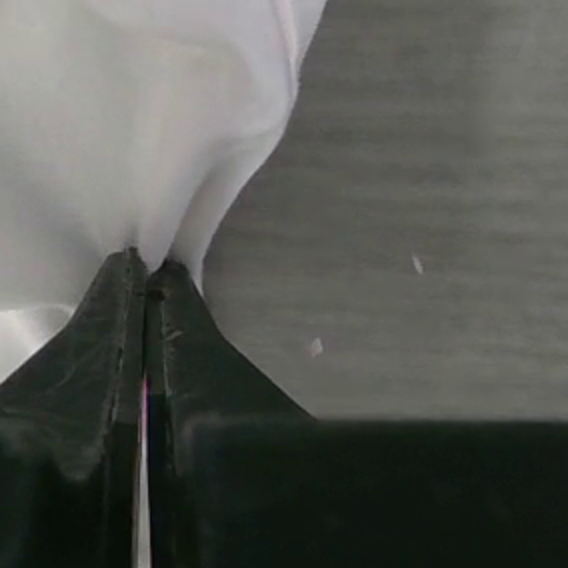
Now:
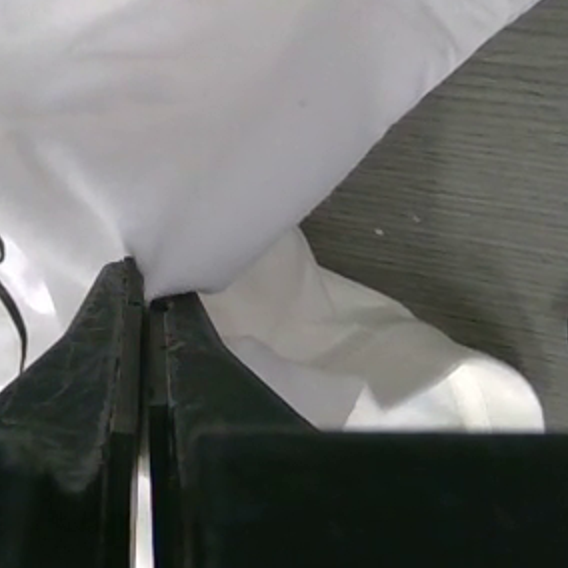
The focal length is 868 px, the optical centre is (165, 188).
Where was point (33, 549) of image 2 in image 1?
on the gripper
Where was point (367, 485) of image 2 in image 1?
on the gripper
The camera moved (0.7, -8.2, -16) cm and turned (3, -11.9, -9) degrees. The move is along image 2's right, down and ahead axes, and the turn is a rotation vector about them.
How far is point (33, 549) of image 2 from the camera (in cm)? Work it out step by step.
Same point in image 1: it moves with the camera, so can't triangulate
Depth by eye ≈ 3.7 cm
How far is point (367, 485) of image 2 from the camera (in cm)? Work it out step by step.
Same point in image 1: it moves with the camera, so can't triangulate
Depth by eye ≈ 3.3 cm
